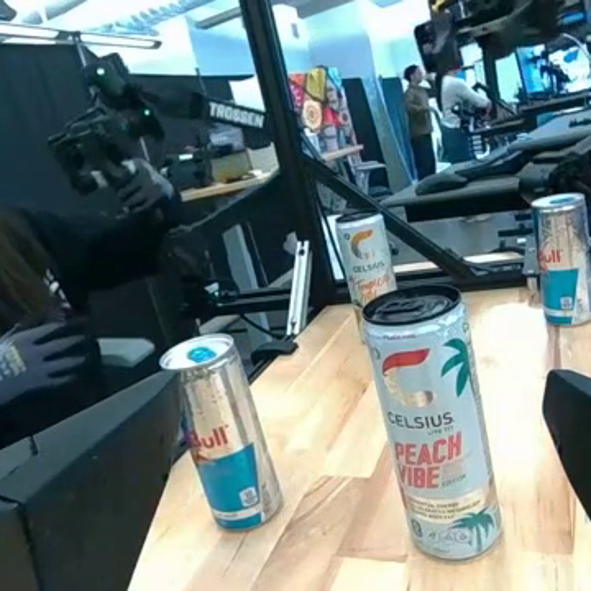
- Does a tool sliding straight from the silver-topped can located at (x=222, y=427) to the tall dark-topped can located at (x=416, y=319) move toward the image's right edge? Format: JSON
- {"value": "yes"}
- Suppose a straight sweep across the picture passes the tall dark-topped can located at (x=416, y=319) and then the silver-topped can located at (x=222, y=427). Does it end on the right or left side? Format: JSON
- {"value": "left"}
